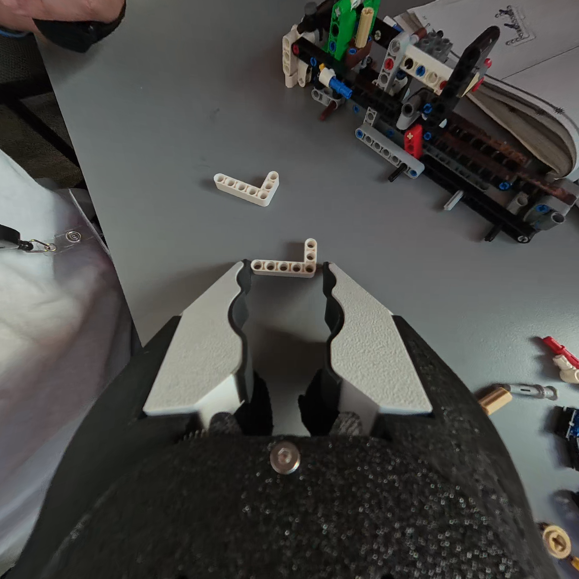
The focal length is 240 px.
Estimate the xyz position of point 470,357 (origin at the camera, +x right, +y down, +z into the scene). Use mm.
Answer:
(106, 40, 141)

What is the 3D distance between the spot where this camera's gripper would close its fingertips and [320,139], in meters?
0.103

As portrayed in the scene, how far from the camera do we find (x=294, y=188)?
169 mm

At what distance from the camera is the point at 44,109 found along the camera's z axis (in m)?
1.087

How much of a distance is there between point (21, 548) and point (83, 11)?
336 mm

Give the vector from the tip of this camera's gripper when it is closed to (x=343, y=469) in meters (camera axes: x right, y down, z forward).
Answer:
(0.011, 0.051, -0.105)

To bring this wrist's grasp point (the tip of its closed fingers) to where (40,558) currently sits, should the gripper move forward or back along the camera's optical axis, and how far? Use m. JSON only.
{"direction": "back", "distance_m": 0.112}

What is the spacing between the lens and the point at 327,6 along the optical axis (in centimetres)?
15.7

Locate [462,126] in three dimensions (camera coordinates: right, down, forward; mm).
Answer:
(112, -106, 158)

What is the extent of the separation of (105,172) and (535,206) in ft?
0.916

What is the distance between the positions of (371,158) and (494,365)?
155 mm

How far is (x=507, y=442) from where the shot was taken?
0.428 ft

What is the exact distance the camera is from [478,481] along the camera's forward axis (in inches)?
1.94

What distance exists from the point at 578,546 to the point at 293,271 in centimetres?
19.7

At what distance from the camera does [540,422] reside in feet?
0.437

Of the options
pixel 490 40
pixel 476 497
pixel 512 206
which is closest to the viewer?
pixel 476 497

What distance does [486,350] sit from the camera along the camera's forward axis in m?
0.142

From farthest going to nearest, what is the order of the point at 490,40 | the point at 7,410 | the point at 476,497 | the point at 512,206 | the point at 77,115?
the point at 77,115, the point at 512,206, the point at 7,410, the point at 490,40, the point at 476,497

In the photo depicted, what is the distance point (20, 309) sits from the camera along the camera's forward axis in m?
0.157

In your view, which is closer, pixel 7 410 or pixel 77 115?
pixel 7 410

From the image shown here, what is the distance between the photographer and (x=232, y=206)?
16.6cm

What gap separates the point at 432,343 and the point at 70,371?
236 mm

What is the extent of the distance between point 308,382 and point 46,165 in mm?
1496

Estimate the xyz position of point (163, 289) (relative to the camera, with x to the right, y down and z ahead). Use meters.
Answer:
(-0.078, 0.000, 0.151)

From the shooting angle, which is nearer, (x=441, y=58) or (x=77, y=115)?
(x=441, y=58)

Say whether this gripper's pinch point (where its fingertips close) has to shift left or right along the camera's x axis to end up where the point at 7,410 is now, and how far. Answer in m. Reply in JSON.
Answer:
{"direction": "left", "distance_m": 0.158}

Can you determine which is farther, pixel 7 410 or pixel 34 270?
pixel 34 270
